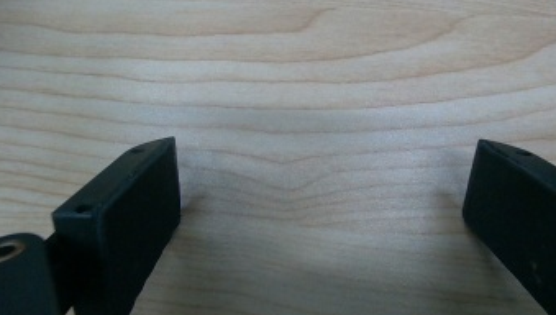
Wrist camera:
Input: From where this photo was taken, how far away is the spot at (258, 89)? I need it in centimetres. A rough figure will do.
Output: 12 cm.
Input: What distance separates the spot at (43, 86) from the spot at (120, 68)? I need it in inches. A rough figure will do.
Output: 1 in.
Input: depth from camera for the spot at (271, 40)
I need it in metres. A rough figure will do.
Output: 0.13 m.
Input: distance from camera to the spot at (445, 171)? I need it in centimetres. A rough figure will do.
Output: 11 cm.
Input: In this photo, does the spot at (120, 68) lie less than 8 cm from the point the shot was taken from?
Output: Nope.
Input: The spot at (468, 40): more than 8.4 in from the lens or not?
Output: Nope.
